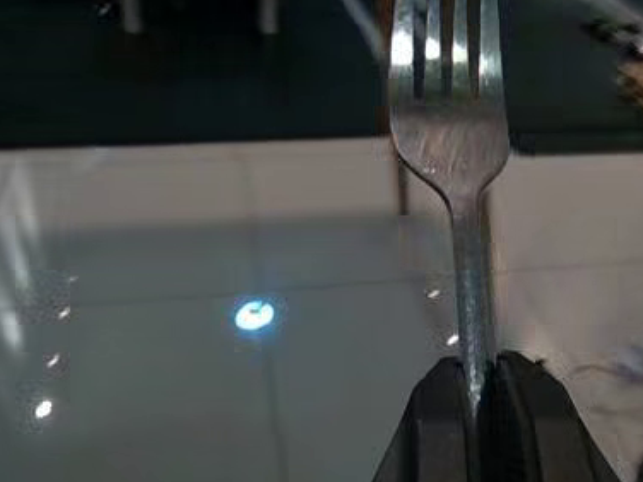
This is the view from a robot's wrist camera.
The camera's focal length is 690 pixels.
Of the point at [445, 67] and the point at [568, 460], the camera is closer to the point at [568, 460].
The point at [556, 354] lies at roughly 47.4 inches from the camera.
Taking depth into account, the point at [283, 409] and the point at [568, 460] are 41.3 inches apart.
